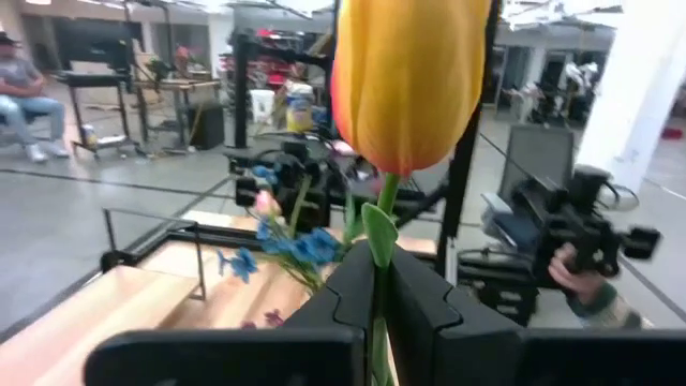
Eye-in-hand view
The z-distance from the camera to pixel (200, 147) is 5.0 m.
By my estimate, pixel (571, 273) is 0.7 m from the camera.
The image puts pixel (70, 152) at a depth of 4.1 m.
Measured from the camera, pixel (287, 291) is 0.9 m away.
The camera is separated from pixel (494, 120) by 5.1 m.
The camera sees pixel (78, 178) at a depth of 3.5 m.
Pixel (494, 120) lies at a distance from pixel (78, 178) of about 5.2 m.
